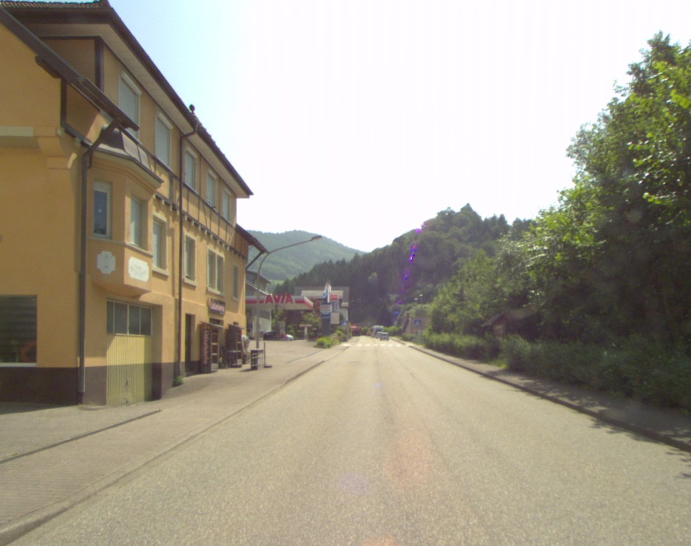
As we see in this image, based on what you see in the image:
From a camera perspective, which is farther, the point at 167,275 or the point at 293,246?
the point at 293,246

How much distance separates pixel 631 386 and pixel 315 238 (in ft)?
71.6

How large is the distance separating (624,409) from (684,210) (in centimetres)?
420

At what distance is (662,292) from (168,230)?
15308mm

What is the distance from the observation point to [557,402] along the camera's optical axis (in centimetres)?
1096

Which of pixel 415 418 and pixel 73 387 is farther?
pixel 73 387

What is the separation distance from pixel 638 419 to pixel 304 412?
22.2 ft

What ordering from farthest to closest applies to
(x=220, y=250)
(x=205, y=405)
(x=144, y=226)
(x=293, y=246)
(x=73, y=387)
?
1. (x=293, y=246)
2. (x=220, y=250)
3. (x=144, y=226)
4. (x=205, y=405)
5. (x=73, y=387)

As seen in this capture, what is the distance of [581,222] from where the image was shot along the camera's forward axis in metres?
16.7

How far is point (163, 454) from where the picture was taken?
695 centimetres

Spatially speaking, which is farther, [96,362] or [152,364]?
[152,364]

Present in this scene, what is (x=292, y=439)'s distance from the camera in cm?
774

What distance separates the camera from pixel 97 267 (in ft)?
39.6

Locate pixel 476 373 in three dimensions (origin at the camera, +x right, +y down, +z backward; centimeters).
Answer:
(557, 427, -1980)

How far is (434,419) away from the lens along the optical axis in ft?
29.8

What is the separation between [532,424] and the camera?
865cm

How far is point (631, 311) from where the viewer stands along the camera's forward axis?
566 inches

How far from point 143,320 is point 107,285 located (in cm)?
322

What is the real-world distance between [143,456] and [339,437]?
2880 millimetres

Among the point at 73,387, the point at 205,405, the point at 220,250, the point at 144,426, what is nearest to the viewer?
the point at 144,426

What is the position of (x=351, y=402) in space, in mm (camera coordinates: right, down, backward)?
(193, 3225, -11852)

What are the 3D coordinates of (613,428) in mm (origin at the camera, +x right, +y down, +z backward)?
(4780, 2744, -7986)

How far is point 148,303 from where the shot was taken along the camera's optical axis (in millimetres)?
14742
